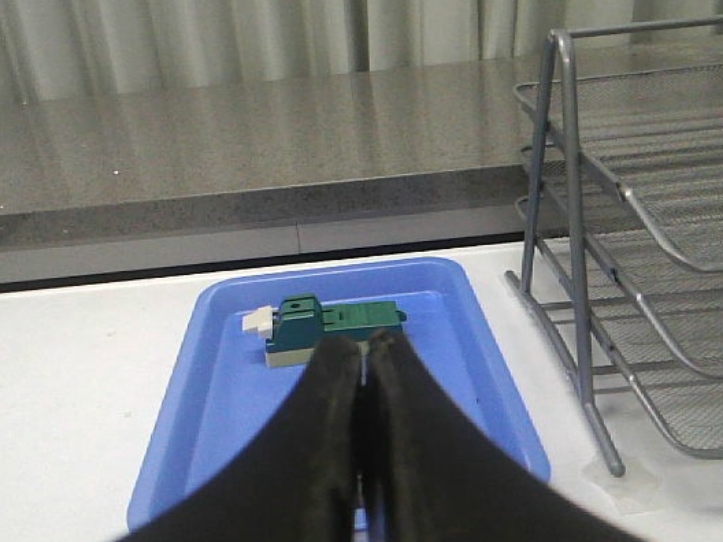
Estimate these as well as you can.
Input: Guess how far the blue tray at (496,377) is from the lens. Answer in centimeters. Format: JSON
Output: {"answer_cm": 50.3}
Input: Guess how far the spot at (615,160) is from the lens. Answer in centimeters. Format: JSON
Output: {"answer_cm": 52.3}
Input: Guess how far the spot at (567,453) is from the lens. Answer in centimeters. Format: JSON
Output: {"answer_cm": 47.5}
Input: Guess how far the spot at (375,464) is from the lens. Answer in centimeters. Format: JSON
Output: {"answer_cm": 9.7}
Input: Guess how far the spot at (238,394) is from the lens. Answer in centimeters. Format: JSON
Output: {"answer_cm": 55.8}
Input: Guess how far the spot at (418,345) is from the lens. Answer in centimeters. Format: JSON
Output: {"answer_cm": 59.3}
